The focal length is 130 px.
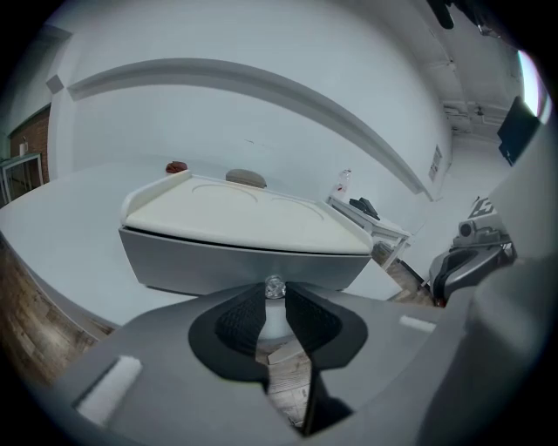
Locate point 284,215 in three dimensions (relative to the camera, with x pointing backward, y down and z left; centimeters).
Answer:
(-15.1, -0.8, -0.7)

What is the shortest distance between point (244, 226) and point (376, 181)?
1.640 meters

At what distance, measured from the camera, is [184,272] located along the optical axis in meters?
0.099

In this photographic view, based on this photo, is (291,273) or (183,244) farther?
(291,273)

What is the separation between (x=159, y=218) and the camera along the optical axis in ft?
0.296

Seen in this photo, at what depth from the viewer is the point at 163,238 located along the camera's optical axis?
3.36 inches

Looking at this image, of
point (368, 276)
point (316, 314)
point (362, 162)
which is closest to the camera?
point (316, 314)

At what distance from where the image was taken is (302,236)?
12.7 centimetres

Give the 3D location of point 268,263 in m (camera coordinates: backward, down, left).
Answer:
(-0.114, 0.037, 0.009)

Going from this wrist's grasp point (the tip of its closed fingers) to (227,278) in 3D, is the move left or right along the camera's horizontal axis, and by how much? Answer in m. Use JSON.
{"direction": "left", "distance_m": 0.055}

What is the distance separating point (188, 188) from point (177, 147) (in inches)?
40.39

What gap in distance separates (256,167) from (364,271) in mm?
984

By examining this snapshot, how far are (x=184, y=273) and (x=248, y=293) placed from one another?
65 millimetres

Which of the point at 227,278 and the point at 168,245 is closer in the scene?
the point at 168,245

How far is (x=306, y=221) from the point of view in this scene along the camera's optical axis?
154mm

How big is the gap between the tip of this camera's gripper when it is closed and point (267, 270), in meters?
0.022

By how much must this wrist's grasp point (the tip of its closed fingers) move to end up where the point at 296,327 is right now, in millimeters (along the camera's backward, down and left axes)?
(19, 33, -7)

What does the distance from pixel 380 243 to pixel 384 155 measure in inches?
49.66

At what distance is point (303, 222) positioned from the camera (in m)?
0.151

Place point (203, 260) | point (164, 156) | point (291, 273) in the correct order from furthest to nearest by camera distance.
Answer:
point (164, 156) > point (291, 273) > point (203, 260)

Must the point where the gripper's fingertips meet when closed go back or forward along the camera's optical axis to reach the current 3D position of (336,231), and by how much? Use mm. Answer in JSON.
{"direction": "forward", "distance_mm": 46}

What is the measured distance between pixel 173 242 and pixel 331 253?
14.7cm

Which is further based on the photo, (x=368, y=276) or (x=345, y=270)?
(x=368, y=276)

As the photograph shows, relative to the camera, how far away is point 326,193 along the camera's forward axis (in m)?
1.202

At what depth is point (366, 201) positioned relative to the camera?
40.98 inches

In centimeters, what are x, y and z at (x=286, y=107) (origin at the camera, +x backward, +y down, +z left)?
(-79.4, -85.9, -5.7)

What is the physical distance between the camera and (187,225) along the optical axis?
0.314 feet
